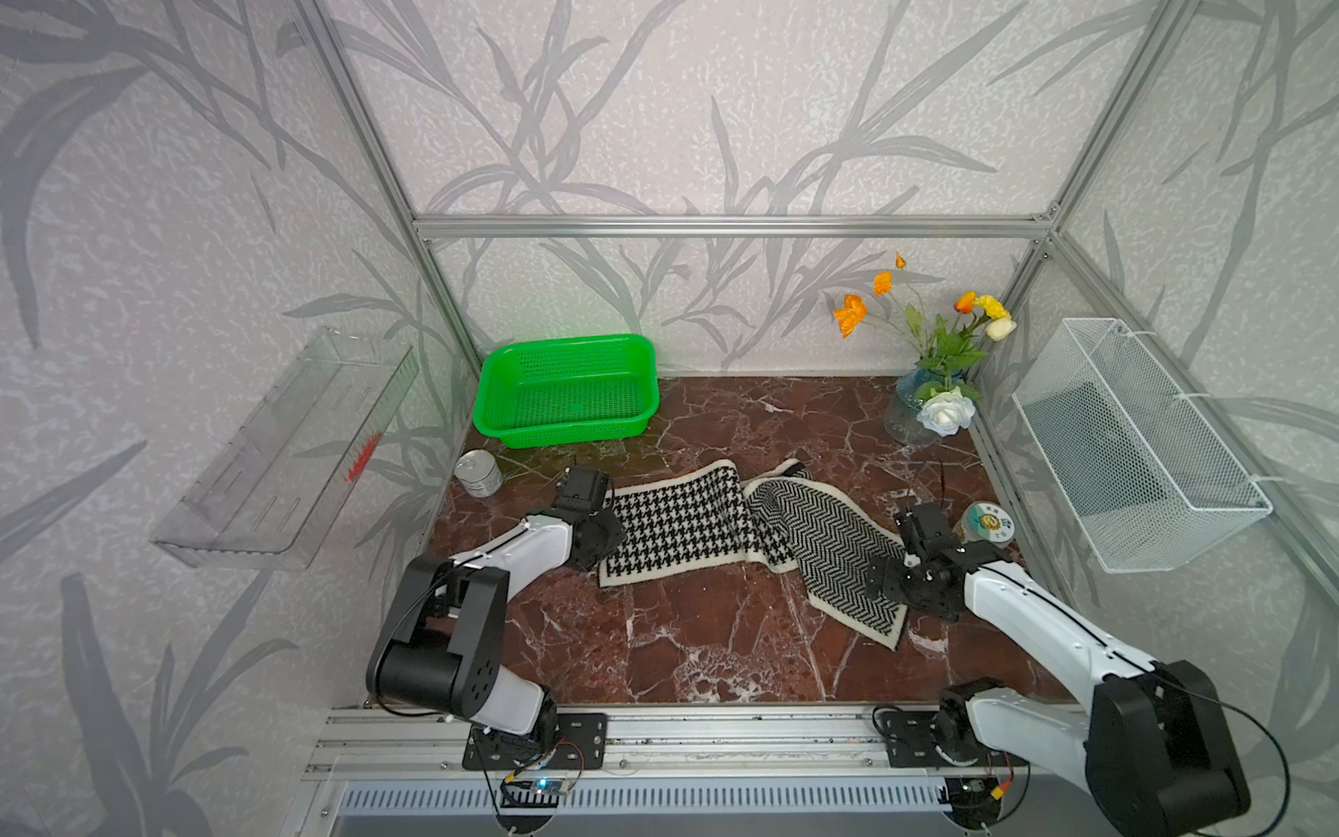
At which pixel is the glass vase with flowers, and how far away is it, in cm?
(932, 395), 83.8 cm
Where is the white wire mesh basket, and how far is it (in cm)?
(1125, 476), 87.4 cm
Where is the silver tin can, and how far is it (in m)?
(480, 473), 0.987 m
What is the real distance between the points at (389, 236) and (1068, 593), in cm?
139.8
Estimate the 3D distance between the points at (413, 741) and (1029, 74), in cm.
137.9
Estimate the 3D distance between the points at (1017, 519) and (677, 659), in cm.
72.0
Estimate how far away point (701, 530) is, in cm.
96.8
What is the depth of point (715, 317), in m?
1.16
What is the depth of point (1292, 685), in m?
0.60
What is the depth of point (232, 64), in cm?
62.1
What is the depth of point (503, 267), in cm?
105.2
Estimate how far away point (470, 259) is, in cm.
103.6
